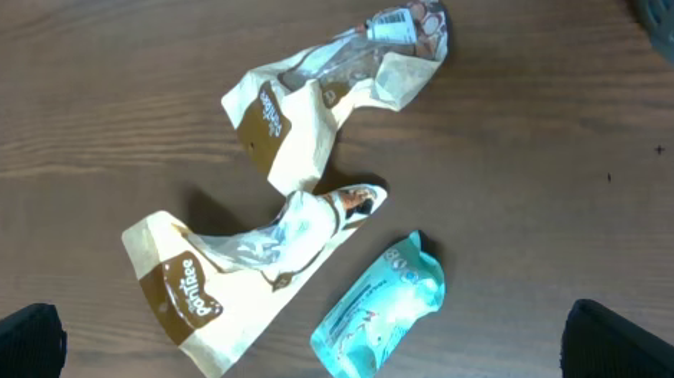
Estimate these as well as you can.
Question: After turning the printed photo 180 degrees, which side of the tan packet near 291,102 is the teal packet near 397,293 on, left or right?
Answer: Left.

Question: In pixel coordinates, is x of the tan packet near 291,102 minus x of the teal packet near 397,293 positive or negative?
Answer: Negative.

